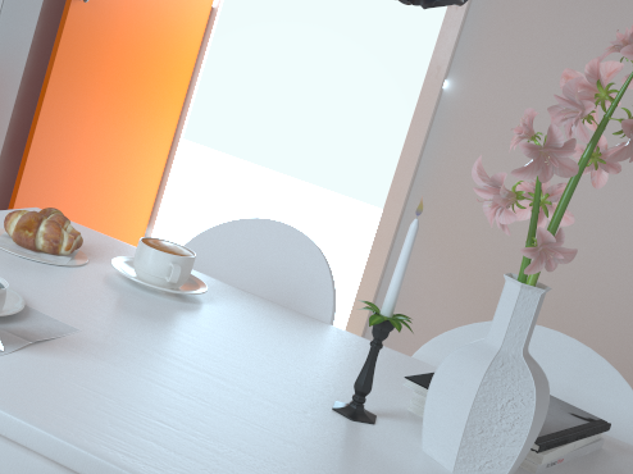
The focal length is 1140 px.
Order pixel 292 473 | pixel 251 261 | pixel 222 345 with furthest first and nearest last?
1. pixel 251 261
2. pixel 222 345
3. pixel 292 473

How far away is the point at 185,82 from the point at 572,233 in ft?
4.98

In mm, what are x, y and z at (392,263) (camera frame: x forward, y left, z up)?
(4181, -274, -93)

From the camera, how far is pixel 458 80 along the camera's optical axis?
13.3ft

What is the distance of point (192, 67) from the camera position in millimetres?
4293

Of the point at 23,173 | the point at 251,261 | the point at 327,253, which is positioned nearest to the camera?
the point at 251,261

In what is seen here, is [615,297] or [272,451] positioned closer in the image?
[272,451]

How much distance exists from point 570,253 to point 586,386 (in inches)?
22.8

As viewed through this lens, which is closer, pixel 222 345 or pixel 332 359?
pixel 222 345

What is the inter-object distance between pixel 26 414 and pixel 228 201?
1299 cm

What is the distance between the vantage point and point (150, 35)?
395 centimetres

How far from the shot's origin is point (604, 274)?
395cm

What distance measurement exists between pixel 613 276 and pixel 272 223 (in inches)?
83.0

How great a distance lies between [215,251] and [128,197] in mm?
2093

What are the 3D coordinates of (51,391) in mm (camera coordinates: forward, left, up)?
(1236, 288, -168)

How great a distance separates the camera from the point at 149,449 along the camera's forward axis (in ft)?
3.85

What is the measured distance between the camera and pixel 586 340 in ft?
13.1

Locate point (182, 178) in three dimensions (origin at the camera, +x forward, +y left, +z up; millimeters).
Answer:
(14736, 1748, 759)

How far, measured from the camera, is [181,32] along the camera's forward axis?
4.13 m

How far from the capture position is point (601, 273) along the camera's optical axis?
396 cm

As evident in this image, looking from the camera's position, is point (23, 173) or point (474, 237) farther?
point (474, 237)

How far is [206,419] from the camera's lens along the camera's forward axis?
1306mm

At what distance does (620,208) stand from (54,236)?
261cm
